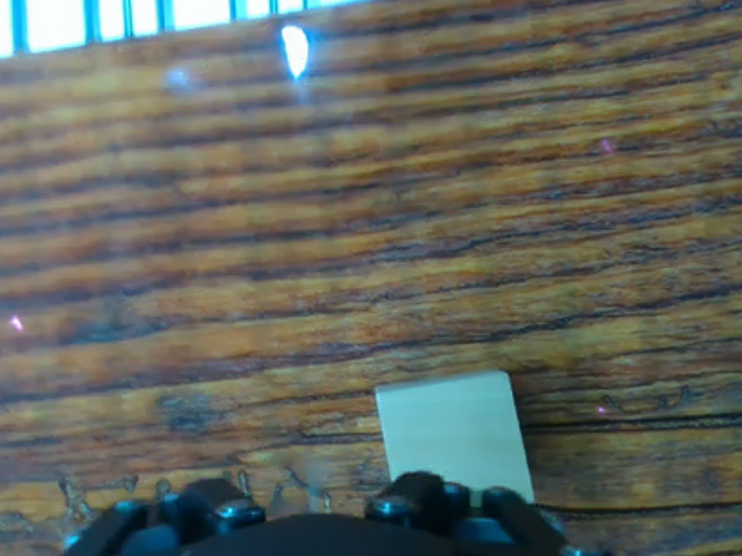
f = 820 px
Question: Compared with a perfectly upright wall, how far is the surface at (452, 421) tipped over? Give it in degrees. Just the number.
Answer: 84

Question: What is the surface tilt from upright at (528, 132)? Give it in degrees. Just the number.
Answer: 90

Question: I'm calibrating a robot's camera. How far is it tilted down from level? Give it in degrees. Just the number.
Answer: 87

